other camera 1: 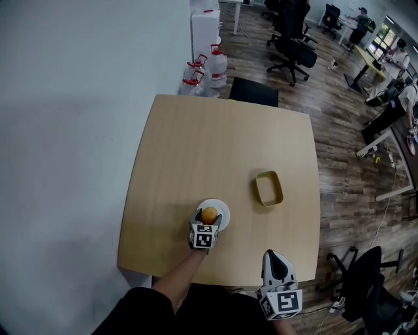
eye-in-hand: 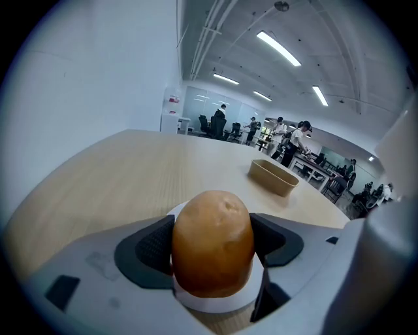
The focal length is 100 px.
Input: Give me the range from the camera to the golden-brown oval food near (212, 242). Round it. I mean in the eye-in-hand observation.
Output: About 0.07 m
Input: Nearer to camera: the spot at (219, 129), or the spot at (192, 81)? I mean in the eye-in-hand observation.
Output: The spot at (219, 129)
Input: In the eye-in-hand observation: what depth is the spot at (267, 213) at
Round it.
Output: About 0.17 m
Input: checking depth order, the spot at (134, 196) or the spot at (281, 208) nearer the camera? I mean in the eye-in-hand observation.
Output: The spot at (134, 196)
